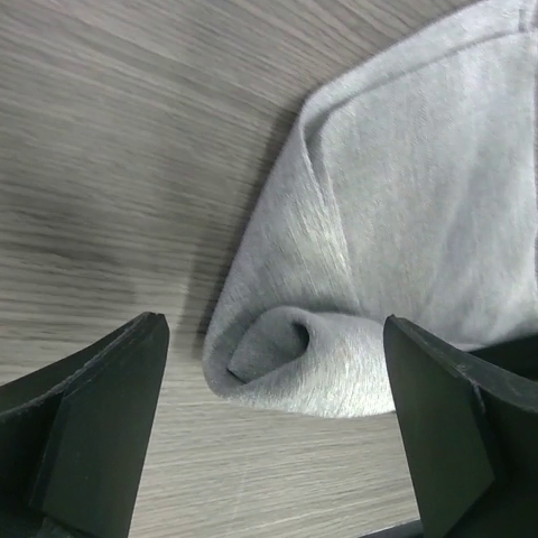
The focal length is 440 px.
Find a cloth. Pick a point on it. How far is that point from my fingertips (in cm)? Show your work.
Where the fingertips would meet: at (274, 325), depth ≈ 14.9 cm
Cloth: at (397, 207), depth ≈ 21.9 cm
Forward = object depth − fingertip depth = 21.9 − 14.9 = 7.0 cm
Right of the fingertips ≈ 5.9 cm
Down from the fingertips ≈ -5.0 cm
Straight-line distance = √(forward² + right² + down²) = √(7.0² + 5.9² + (-5.0)²) = 10.4 cm
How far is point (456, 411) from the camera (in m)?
0.088
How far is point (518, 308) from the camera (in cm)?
30.1
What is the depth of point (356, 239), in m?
0.210
